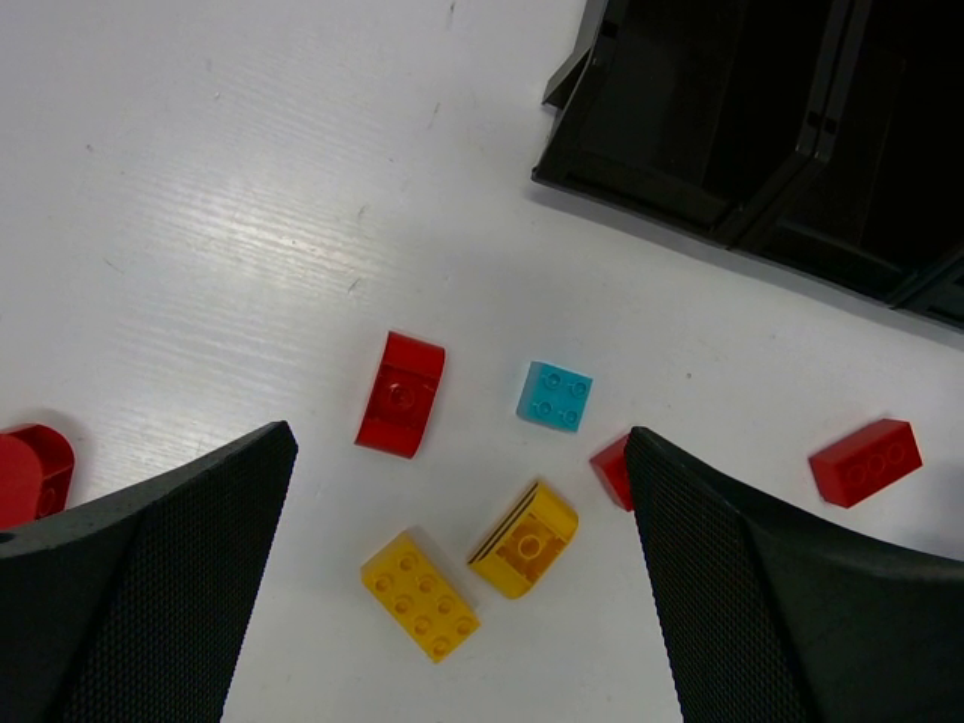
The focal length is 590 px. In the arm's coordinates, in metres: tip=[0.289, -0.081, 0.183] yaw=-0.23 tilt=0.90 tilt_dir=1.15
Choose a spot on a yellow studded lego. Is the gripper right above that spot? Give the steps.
Yellow studded lego: pixel (399, 576)
Where the gripper would land: (400, 399)
Gap right in the picture ≈ 0.001 m
Gap up in the picture ≈ -0.092 m
Picture right, in the arm's axes = (cos(yaw), sin(yaw)) = (cos(-0.23), sin(-0.23)) = (0.974, -0.228)
Picture up, in the arm's axes = (-sin(yaw), cos(yaw)) = (0.228, 0.974)
Move = gap right · picture right + gap up · picture up = 0.001 · (0.974, -0.228) + (-0.092) · (0.228, 0.974) = (-0.020, -0.090) m
Goal = tip + move = (0.289, -0.081) + (-0.020, -0.090) = (0.269, -0.171) m
Length of the move = √((-0.020)² + (-0.090)²) = 0.092 m
Lined up (within 0.02 m)? 0.092 ≥ 0.02, so no
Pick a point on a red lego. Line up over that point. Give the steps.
Red lego: pixel (854, 467)
Where the gripper would land: (400, 399)
Gap right in the picture ≈ 0.278 m
Gap up in the picture ≈ -0.044 m
Picture right, in the arm's axes = (cos(yaw), sin(yaw)) = (cos(-0.23), sin(-0.23)) = (0.974, -0.228)
Picture up, in the arm's axes = (-sin(yaw), cos(yaw)) = (0.228, 0.974)
Move = gap right · picture right + gap up · picture up = 0.278 · (0.974, -0.228) + (-0.044) · (0.228, 0.974) = (0.261, -0.106) m
Goal = tip + move = (0.289, -0.081) + (0.261, -0.106) = (0.550, -0.187) m
Length of the move = √(0.261² + (-0.106)²) = 0.282 m
Lined up before the move (within 0.02 m)? 0.282 ≥ 0.02, so no
